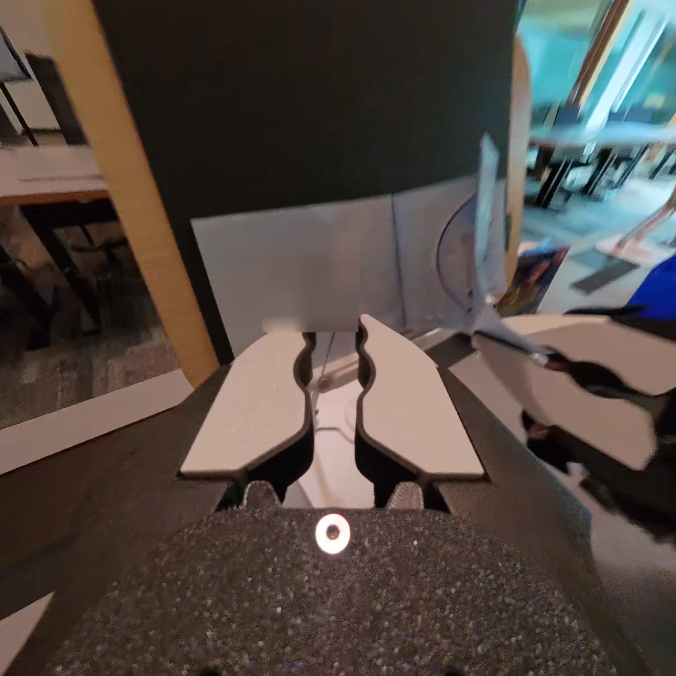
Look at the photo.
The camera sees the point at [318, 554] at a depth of 0.047 m.
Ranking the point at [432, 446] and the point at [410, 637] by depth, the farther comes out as the point at [432, 446].
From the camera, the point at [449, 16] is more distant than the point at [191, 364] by 0.033 m.
